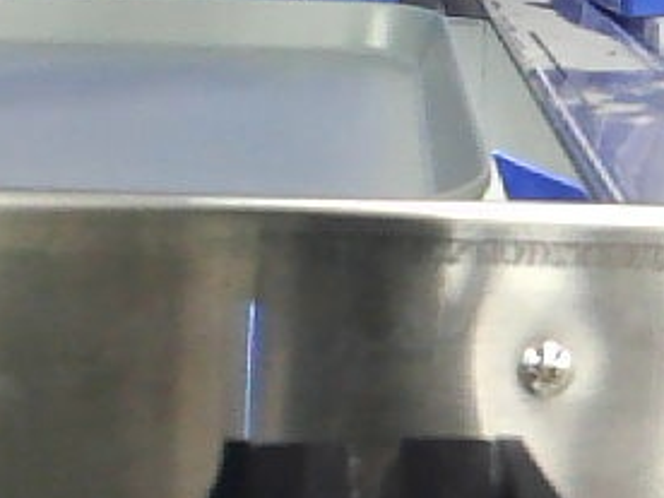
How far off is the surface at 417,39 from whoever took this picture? about 41.0 centimetres
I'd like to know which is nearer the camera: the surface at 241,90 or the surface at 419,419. the surface at 419,419
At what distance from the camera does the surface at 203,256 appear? about 19.0 centimetres
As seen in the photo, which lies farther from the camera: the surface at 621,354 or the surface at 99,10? the surface at 99,10
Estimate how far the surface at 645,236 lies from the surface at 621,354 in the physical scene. about 2.1 centimetres
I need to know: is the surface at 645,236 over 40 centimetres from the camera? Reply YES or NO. NO
